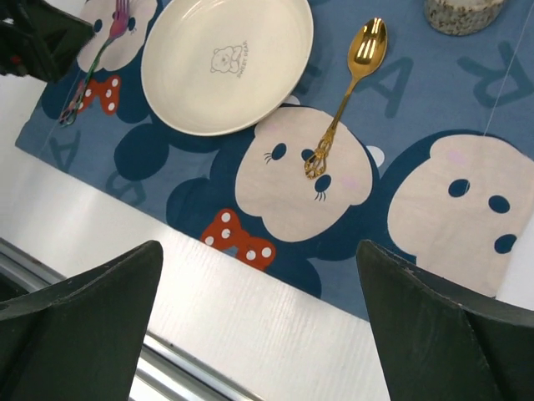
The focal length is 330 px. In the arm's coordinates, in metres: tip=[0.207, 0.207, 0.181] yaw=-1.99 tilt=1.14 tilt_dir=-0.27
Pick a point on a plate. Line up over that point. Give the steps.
Plate: pixel (223, 62)
Spot straight below the gripper: (313, 266)
Offset right in the image ≈ -0.094 m
Offset up in the image ≈ 0.228 m
Image right, in the arm's axes = (cos(yaw), sin(yaw)) = (cos(-1.99), sin(-1.99)) = (-0.407, -0.913)
Image up, in the arm's axes = (-sin(yaw), cos(yaw)) = (0.913, -0.407)
Move = offset right × image right + offset up × image up = -0.094 × (-0.407, -0.913) + 0.228 × (0.913, -0.407) = (0.246, -0.007) m
New position = tip + move = (0.207, 0.207) + (0.246, -0.007) = (0.453, 0.200) m
Length of the move = √(0.246² + (-0.007)²) = 0.246 m
Lined up to begin with (within 0.02 m)? 0.246 ≥ 0.02, so no
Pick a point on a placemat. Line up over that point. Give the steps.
Placemat: pixel (429, 177)
Spot straight below the gripper: (313, 266)
Offset right in the image ≈ 0.106 m
Offset up in the image ≈ 0.077 m
Image right, in the arm's axes = (cos(yaw), sin(yaw)) = (cos(-1.99), sin(-1.99)) = (-0.407, -0.913)
Image up, in the arm's axes = (-sin(yaw), cos(yaw)) = (0.913, -0.407)
Move = offset right × image right + offset up × image up = 0.106 × (-0.407, -0.913) + 0.077 × (0.913, -0.407) = (0.027, -0.128) m
New position = tip + move = (0.207, 0.207) + (0.027, -0.128) = (0.234, 0.079) m
Length of the move = √(0.027² + (-0.128)²) = 0.131 m
Lined up to begin with (within 0.02 m)? 0.131 ≥ 0.02, so no
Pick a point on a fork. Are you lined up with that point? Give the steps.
Fork: pixel (121, 16)
Spot straight below the gripper: (313, 266)
Offset right in the image ≈ -0.247 m
Offset up in the image ≈ 0.330 m
Image right, in the arm's axes = (cos(yaw), sin(yaw)) = (cos(-1.99), sin(-1.99)) = (-0.407, -0.913)
Image up, in the arm's axes = (-sin(yaw), cos(yaw)) = (0.913, -0.407)
Move = offset right × image right + offset up × image up = -0.247 × (-0.407, -0.913) + 0.330 × (0.913, -0.407) = (0.402, 0.091) m
New position = tip + move = (0.207, 0.207) + (0.402, 0.091) = (0.609, 0.298) m
Length of the move = √(0.402² + 0.091²) = 0.412 m
Lined up (within 0.02 m)? 0.412 ≥ 0.02, so no
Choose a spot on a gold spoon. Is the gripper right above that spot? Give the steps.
Gold spoon: pixel (370, 43)
Spot straight below the gripper: (313, 266)
Offset right in the image ≈ 0.064 m
Offset up in the image ≈ 0.206 m
Image right, in the arm's axes = (cos(yaw), sin(yaw)) = (cos(-1.99), sin(-1.99)) = (-0.407, -0.913)
Image up, in the arm's axes = (-sin(yaw), cos(yaw)) = (0.913, -0.407)
Move = offset right × image right + offset up × image up = 0.064 × (-0.407, -0.913) + 0.206 × (0.913, -0.407) = (0.162, -0.142) m
New position = tip + move = (0.207, 0.207) + (0.162, -0.142) = (0.369, 0.065) m
Length of the move = √(0.162² + (-0.142)²) = 0.215 m
Lined up (within 0.02 m)? 0.215 ≥ 0.02, so no
